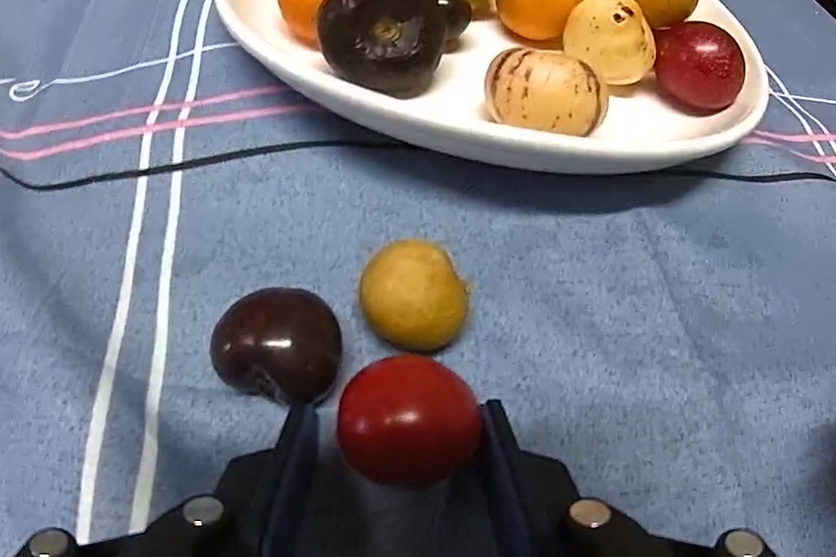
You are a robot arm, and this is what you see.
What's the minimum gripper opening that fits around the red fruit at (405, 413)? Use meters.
0.030
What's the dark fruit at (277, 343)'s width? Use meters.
0.031
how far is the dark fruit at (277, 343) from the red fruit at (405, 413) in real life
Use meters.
0.036
